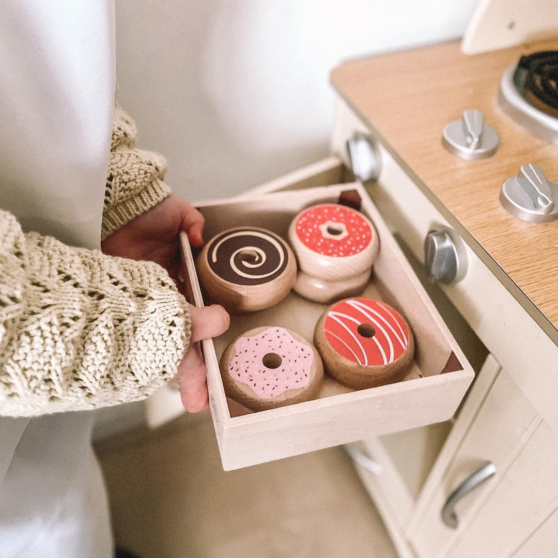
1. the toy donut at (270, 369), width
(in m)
0.06 metres.
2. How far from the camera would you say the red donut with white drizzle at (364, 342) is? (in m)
0.49 metres.
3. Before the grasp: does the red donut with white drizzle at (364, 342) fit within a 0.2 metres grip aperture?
Yes.
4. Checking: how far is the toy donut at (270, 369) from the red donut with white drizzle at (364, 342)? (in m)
0.06 metres.
